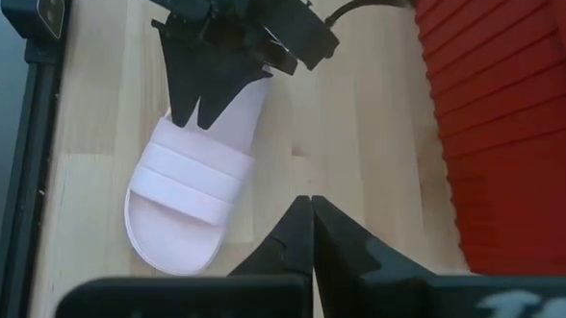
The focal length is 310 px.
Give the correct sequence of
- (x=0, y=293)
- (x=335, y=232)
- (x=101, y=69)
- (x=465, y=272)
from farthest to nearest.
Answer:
(x=465, y=272)
(x=101, y=69)
(x=0, y=293)
(x=335, y=232)

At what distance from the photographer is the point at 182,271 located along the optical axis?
11.52 inches

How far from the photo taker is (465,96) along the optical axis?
0.406 m

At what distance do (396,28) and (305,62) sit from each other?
0.312 metres

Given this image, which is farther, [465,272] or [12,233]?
[465,272]

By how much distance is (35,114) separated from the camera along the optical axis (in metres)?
0.296

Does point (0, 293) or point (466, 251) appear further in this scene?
point (466, 251)

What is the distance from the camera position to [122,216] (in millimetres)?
306

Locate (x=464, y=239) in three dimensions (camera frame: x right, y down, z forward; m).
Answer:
(0.254, 0.113, 0.433)

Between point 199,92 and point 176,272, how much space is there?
16.5 cm

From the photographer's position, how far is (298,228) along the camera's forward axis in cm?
7.6

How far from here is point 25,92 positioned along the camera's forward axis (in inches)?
11.60

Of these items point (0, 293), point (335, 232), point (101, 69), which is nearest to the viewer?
point (335, 232)

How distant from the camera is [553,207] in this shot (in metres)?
0.316

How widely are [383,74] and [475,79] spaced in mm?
115

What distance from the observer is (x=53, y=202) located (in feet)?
0.953

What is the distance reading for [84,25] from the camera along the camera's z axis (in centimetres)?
32.7

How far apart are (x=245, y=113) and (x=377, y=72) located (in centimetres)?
22.1

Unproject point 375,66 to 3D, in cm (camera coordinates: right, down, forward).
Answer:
(13.2, -13.2, 44.2)

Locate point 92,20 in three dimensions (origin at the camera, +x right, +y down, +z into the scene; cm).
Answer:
(-20.1, -14.7, 33.1)

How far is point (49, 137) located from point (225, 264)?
0.689 feet

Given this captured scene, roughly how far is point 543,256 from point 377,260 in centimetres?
38.8

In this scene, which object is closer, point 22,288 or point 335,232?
point 335,232
